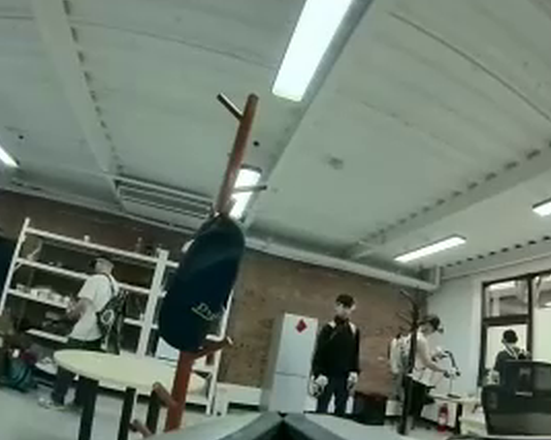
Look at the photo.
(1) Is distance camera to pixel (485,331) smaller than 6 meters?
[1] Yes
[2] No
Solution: [1] Yes
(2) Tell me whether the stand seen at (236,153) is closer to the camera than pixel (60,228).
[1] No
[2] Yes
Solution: [2] Yes
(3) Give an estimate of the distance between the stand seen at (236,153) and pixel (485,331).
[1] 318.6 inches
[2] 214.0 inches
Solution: [2] 214.0 inches
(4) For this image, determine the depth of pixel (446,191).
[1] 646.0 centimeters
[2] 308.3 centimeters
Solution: [2] 308.3 centimeters
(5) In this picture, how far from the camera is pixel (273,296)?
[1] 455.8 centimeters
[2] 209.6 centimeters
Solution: [1] 455.8 centimeters
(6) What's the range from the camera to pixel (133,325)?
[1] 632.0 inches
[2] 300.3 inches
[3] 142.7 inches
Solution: [3] 142.7 inches
